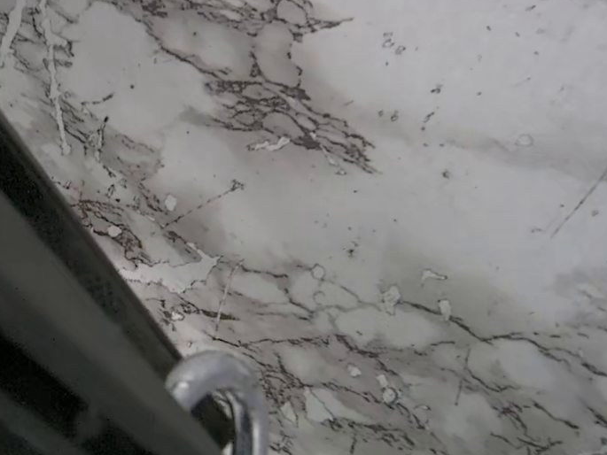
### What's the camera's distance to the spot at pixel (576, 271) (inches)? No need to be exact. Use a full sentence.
The distance from the camera to the spot at pixel (576, 271) is 10 in.

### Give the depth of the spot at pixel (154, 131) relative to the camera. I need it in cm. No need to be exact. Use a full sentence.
The distance between the lens and the spot at pixel (154, 131) is 23 cm.

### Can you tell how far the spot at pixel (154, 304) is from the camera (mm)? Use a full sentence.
The z-distance from the camera to the spot at pixel (154, 304) is 216 mm.

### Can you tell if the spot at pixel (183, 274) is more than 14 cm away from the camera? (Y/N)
Y.

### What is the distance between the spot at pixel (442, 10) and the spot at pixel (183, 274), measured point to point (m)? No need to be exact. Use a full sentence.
The straight-line distance between the spot at pixel (442, 10) and the spot at pixel (183, 274) is 0.14 m.

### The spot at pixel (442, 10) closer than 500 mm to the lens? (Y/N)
Y.

